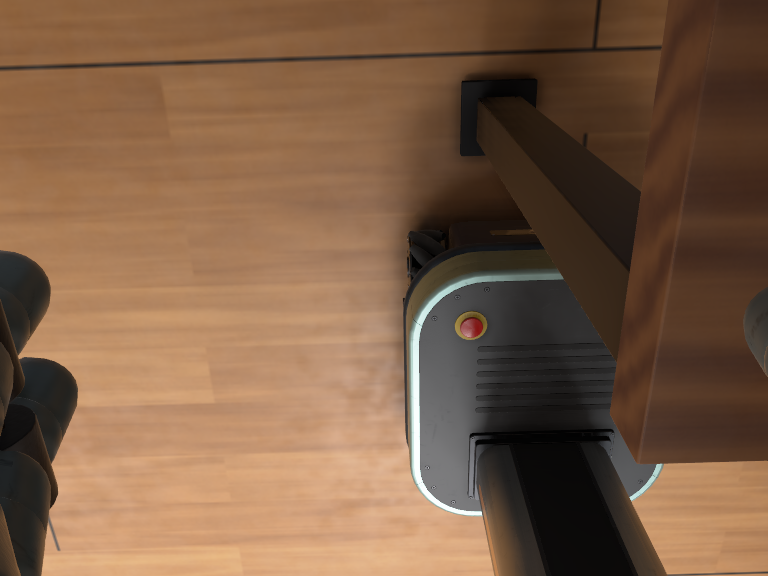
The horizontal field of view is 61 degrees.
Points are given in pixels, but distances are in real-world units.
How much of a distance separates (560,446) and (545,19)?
0.667 metres

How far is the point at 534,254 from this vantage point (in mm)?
977

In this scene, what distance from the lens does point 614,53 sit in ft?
3.409

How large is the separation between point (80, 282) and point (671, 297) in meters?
1.118

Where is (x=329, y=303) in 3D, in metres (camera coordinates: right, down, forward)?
(-0.102, 0.029, 1.222)

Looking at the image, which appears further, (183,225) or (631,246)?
(183,225)

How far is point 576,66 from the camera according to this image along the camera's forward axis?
3.435 feet

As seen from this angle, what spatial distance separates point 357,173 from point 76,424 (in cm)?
78.2

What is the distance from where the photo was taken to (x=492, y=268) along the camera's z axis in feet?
3.065

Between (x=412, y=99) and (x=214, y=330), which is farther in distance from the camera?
(x=214, y=330)

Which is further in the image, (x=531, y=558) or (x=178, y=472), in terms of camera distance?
(x=178, y=472)

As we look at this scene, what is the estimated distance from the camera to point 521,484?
94.5 cm

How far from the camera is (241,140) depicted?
1.092 metres

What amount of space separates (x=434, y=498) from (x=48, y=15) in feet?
3.236

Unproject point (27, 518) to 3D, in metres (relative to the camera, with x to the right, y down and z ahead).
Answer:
(-0.052, 0.033, 0.095)

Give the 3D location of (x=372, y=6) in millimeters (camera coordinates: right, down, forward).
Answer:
(-18, -434, 1007)

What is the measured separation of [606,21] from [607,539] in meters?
0.764

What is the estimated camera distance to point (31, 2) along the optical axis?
1000 millimetres

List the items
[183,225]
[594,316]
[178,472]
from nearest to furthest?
[594,316] < [183,225] < [178,472]

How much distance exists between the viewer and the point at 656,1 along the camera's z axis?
100.7cm

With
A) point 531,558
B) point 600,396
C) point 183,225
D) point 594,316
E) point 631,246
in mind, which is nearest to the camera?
point 631,246

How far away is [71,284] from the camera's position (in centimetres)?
120.1

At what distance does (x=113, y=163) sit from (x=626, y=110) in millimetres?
863
